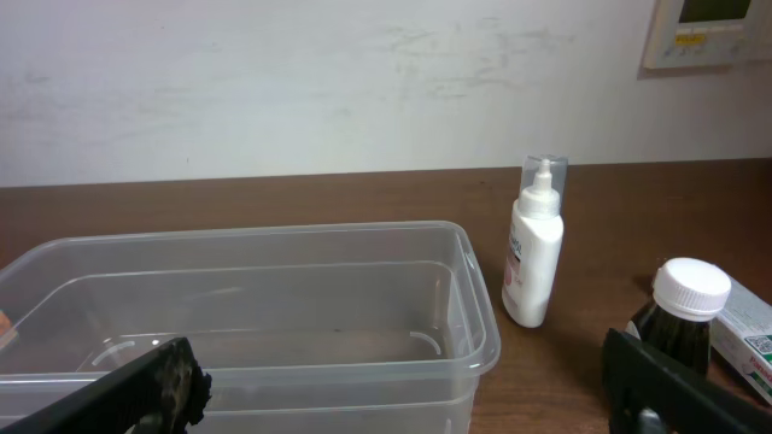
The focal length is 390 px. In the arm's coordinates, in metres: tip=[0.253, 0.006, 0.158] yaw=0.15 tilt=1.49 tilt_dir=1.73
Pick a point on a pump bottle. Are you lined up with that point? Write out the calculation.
Pump bottle: at (534, 261)
Spot straight below the gripper: below the picture
Error right in the picture: about 0.106 m
Error up in the picture: about 0.172 m
Picture right, in the arm's axes = (cos(yaw), sin(yaw)) = (cos(0.15), sin(0.15)) = (0.989, 0.149)
Picture up, in the arm's axes = (-sin(yaw), cos(yaw)) = (-0.149, 0.989)
Move = error right * picture right + error up * picture up = 0.106 * (0.989, 0.149) + 0.172 * (-0.149, 0.989) = (0.079, 0.186) m
New position = tip + move = (0.253, 0.006) + (0.079, 0.186) = (0.332, 0.192) m
Length of the move = sqrt(0.079^2 + 0.186^2) = 0.202 m
Lined up (within 0.02 m)? 0.202 >= 0.02, so no
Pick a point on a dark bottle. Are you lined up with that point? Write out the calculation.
Dark bottle: at (682, 320)
Spot straight below the gripper: below the picture
Error right in the picture: about 0.153 m
Error up in the picture: about 0.086 m
Picture right, in the arm's axes = (cos(yaw), sin(yaw)) = (cos(0.15), sin(0.15)) = (0.989, 0.149)
Picture up, in the arm's axes = (-sin(yaw), cos(yaw)) = (-0.149, 0.989)
Move = error right * picture right + error up * picture up = 0.153 * (0.989, 0.149) + 0.086 * (-0.149, 0.989) = (0.139, 0.108) m
New position = tip + move = (0.253, 0.006) + (0.139, 0.108) = (0.392, 0.114) m
Length of the move = sqrt(0.139^2 + 0.108^2) = 0.176 m
Lined up (within 0.02 m)? 0.176 >= 0.02, so no
